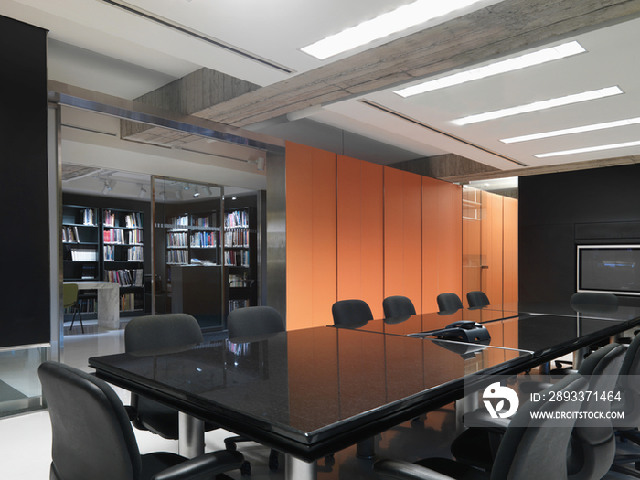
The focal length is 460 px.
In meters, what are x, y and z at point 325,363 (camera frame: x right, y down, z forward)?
(0.02, 0.57, 2.12)

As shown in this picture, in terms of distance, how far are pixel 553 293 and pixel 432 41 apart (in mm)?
6458

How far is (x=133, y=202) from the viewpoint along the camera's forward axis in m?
11.0

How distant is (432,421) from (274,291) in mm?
2827

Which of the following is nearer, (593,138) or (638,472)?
(638,472)

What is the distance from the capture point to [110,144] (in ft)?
20.4

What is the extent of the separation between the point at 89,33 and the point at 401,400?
402cm

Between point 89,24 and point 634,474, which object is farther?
point 89,24

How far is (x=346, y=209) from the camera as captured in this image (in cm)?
675

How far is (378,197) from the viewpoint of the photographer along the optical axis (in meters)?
7.33

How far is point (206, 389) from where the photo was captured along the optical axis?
1.63 m

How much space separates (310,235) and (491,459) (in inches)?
177

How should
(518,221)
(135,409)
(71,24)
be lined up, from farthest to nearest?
(518,221) > (71,24) > (135,409)

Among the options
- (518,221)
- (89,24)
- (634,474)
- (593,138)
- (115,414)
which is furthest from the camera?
(518,221)

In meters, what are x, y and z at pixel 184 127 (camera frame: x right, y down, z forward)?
(-1.44, -1.20, 4.91)

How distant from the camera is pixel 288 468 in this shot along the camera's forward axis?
1326mm

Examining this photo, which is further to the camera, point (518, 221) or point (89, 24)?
point (518, 221)

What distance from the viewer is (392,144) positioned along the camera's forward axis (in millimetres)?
7734

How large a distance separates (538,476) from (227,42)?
10.3 feet

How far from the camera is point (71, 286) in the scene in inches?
319

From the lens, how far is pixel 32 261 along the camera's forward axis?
363 cm

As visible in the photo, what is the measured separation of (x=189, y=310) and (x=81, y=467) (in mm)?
6539

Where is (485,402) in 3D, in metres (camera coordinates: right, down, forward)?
(0.87, 0.85, 2.42)
